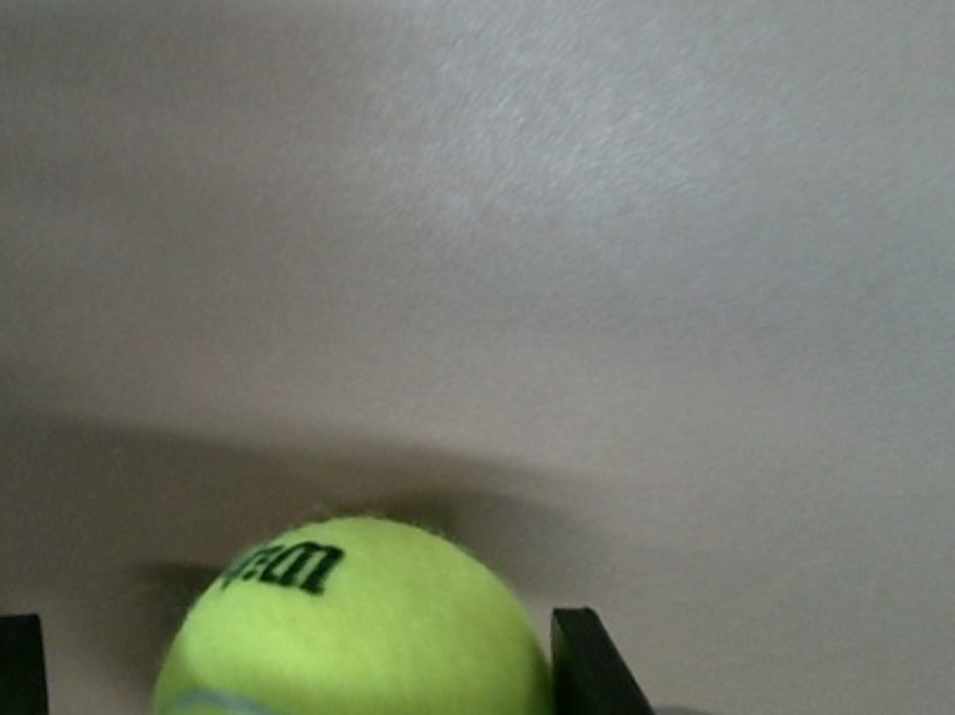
Query: distance from fingertips to the ball seen at (356,687)? Roughly is fine.
Result: 4cm in a straight line.
